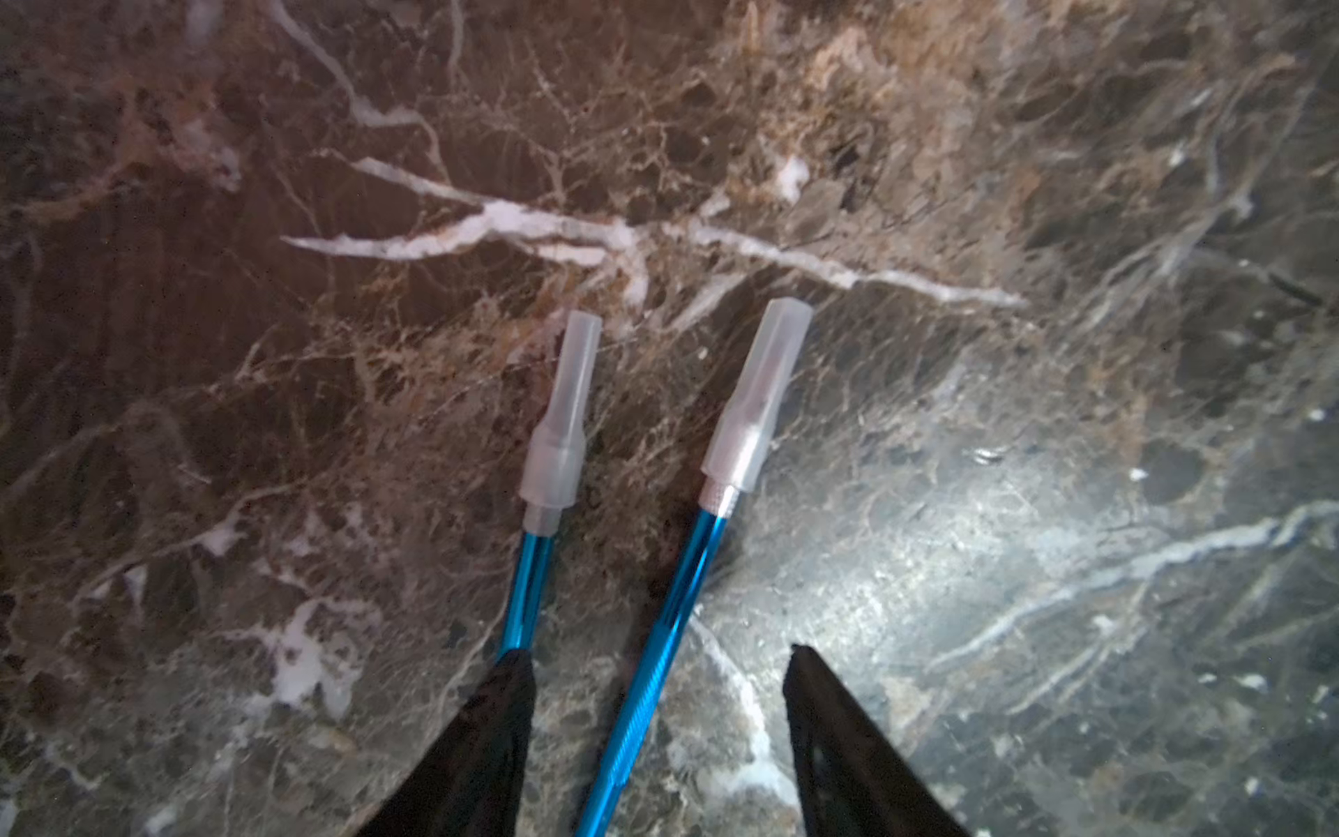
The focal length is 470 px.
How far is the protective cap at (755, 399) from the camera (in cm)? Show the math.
Physical size ≈ 4.3 cm
Edges: (726, 484), (791, 298)
Size in pixels = √((791 - 726)² + (484 - 298)²) = 197 px
Distance = focal length · physical size / size in pixels = 470 · 4.3 / 197 = 10.3 cm
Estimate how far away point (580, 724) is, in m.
0.122
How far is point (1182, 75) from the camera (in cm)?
10.8
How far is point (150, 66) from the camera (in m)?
0.103
